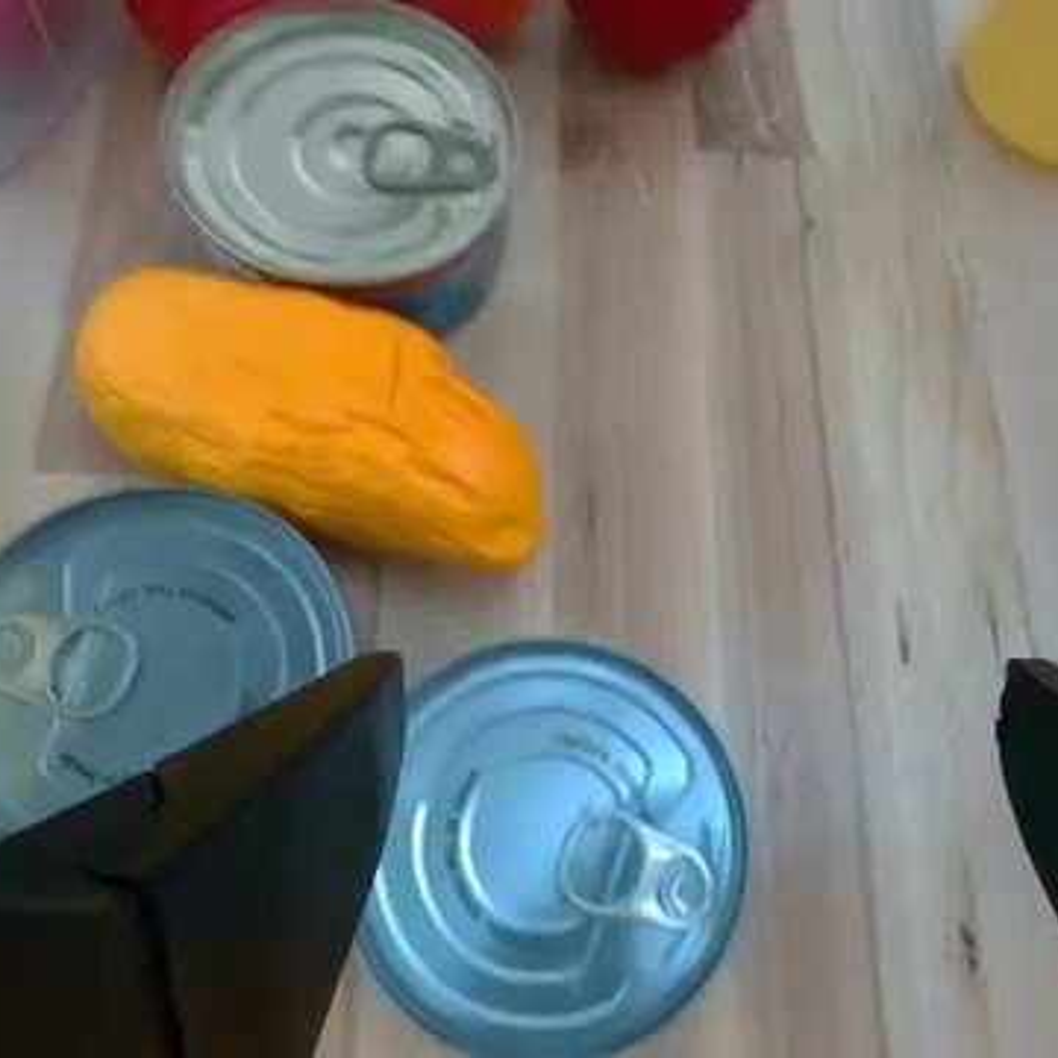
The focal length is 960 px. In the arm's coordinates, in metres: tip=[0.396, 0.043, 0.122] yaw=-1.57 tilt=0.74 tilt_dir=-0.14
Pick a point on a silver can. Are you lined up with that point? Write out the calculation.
Silver can: pixel (551, 847)
Going straight down, the gripper lands at: (603, 793)
Gap right in the image ≈ -0.011 m
Gap up in the image ≈ -0.011 m
Image right, in the arm's axes = (cos(yaw), sin(yaw)) = (cos(-1.57), sin(-1.57)) = (0.001, -1.000)
Image up, in the arm's axes = (-sin(yaw), cos(yaw)) = (1.000, 0.001)
Move = gap right × image right + gap up × image up = -0.011 × (0.001, -1.000) + (-0.011) × (1.000, 0.001) = (-0.011, 0.011) m
Target = tip + move = (0.396, 0.043) + (-0.011, 0.011) = (0.385, 0.054) m
Length of the move = √((-0.011)² + 0.011²) = 0.016 m
Lined up (within 0.02 m)? 0.016 < 0.02, so yes
